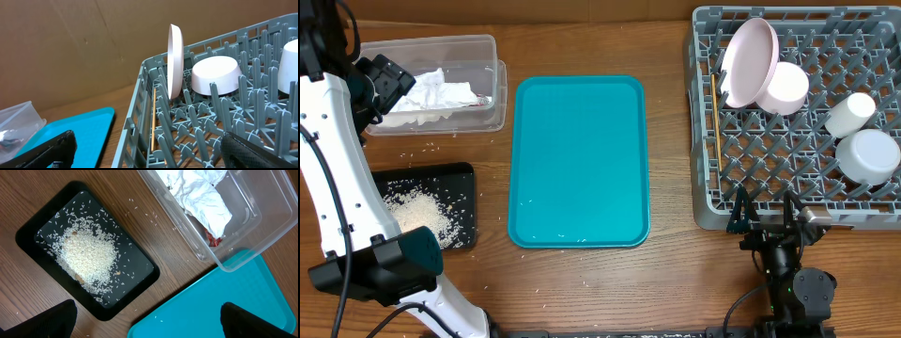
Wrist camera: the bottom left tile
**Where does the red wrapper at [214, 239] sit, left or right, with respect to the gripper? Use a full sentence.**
To bring the tool in line with the red wrapper at [214, 239], nudge it right.

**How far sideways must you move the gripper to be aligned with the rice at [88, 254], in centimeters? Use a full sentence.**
The off-center distance of the rice at [88, 254] from the gripper centerline is 14.4 cm to the left.

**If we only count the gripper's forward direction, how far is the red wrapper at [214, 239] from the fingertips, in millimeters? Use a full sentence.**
Projected onto the approach axis, the distance from the fingertips to the red wrapper at [214, 239] comes to 239 mm.

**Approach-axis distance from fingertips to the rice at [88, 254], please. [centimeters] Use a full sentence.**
The gripper's remaining advance to be level with the rice at [88, 254] is 24.8 cm.

